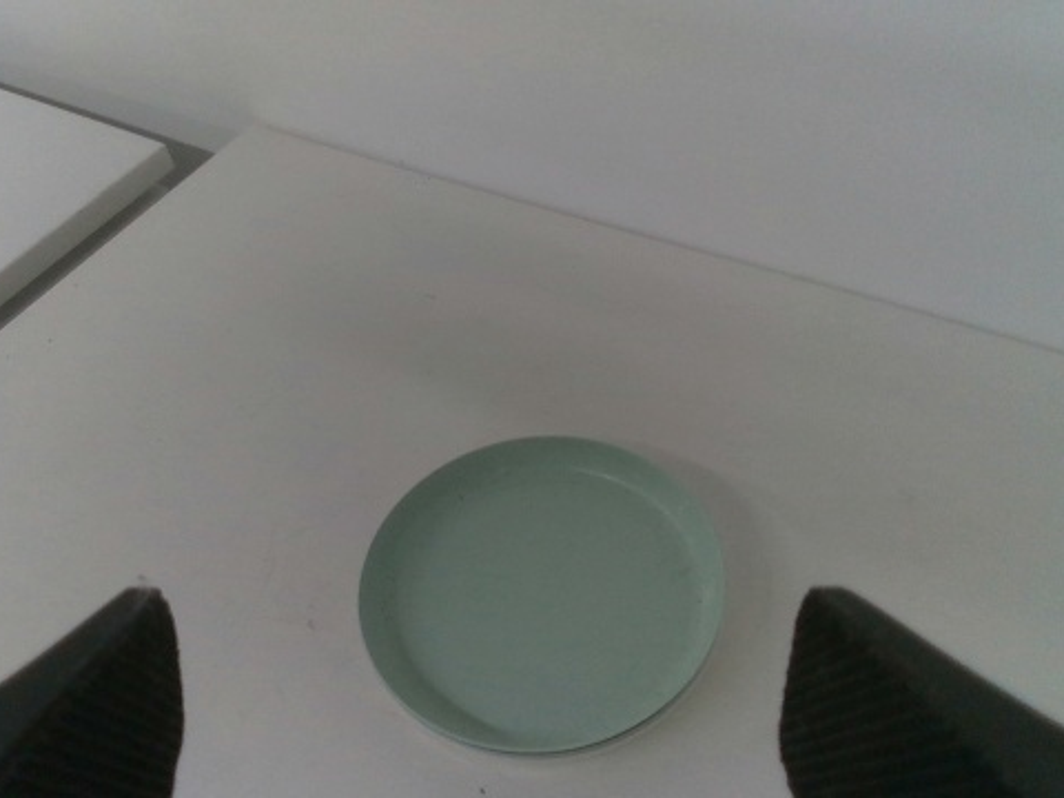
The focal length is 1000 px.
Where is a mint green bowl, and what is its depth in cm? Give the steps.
Pixel: (546, 579)
Edges: (360, 595), (721, 595)
Size in pixels = 721 - 360 = 361 px
Physical size ≈ 18.3 cm
Distance from the camera = focal length * physical size / size in pixels = 1000 * 18.3 / 361 = 50.7 cm
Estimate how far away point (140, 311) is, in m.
0.743
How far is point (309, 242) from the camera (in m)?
0.768
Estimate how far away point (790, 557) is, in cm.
51.4
